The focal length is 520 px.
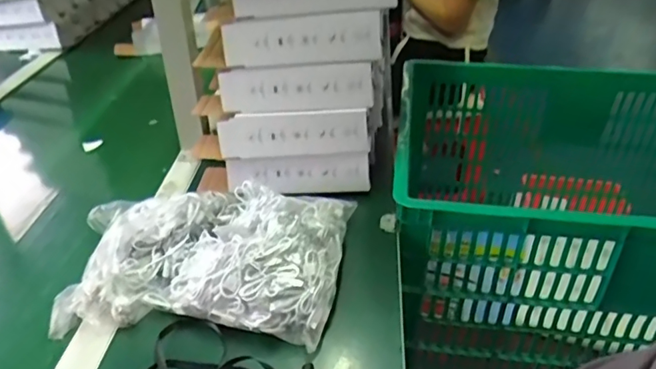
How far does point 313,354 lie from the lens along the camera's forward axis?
508 mm

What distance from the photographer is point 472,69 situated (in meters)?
0.991

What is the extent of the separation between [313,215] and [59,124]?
3.005 ft

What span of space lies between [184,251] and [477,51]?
1.140 metres

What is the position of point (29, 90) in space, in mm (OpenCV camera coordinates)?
(-676, -212, 1175)

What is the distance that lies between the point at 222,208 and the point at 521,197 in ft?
2.811

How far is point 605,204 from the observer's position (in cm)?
114.7

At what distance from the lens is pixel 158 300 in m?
0.551

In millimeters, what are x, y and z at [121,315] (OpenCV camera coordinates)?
(-214, 135, 535)

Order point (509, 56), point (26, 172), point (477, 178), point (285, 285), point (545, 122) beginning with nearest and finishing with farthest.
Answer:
point (285, 285) → point (545, 122) → point (477, 178) → point (26, 172) → point (509, 56)

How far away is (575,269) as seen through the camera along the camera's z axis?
656 mm

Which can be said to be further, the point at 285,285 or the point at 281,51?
the point at 281,51

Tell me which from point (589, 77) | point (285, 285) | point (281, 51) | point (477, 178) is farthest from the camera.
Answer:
point (477, 178)

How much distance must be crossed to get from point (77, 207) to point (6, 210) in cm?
26.9

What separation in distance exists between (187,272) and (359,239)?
281mm

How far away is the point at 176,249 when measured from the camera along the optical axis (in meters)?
0.592

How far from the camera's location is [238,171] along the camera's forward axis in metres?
0.713

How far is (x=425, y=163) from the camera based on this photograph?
4.331 feet

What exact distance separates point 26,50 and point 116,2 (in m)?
0.324

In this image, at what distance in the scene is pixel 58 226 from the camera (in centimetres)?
135.2

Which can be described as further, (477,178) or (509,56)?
(509,56)

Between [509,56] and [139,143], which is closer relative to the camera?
[139,143]

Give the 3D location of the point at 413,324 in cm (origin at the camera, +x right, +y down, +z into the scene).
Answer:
(12.5, 20.5, 76.0)
